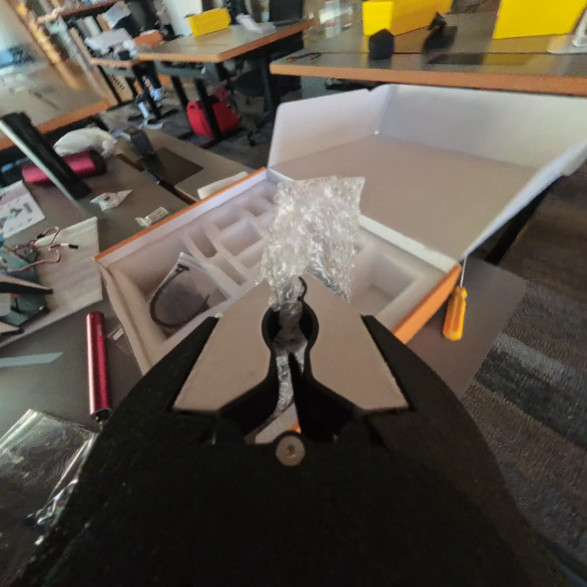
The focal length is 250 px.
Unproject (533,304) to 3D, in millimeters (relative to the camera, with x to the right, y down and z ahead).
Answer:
(993, 45, 1017)

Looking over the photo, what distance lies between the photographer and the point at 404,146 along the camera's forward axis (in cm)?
46.5

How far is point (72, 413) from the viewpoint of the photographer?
294 mm

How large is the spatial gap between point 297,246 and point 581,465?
1.15m

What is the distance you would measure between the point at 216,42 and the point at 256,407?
2258 millimetres

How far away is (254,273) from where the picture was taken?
11.55 inches

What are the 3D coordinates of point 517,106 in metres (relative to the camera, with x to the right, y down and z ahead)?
(0.326, -0.272, 0.359)

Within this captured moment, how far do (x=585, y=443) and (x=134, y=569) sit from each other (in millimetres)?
1215

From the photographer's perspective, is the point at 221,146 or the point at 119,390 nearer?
the point at 119,390

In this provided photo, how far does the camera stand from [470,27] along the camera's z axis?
92.6 centimetres

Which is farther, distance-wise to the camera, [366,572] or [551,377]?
[551,377]

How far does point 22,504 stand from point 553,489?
1.15 meters

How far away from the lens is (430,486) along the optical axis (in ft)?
0.15

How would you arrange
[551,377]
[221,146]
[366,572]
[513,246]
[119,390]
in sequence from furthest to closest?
[221,146] → [513,246] → [551,377] → [119,390] → [366,572]

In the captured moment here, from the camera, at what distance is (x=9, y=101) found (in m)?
1.42

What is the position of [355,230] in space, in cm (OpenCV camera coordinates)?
(3.4, -3.5, 13.6)

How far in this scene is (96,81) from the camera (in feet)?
15.24

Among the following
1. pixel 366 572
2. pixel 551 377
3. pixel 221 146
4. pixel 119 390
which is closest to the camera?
pixel 366 572

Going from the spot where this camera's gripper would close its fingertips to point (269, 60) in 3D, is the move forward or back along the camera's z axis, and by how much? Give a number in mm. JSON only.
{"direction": "forward", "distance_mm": 1393}

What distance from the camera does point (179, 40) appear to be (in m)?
1.99

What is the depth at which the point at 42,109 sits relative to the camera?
1156mm

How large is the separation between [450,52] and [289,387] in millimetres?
1151

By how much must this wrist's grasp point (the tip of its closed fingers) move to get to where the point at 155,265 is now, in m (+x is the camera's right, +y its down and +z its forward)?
(-0.208, -0.027, 0.220)

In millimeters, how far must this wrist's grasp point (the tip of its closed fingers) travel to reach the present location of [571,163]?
413

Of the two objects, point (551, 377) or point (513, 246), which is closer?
point (551, 377)

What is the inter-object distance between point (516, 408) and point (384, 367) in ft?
3.57

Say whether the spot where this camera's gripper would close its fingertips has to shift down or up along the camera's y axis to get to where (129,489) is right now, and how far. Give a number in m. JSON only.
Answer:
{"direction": "down", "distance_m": 0.052}
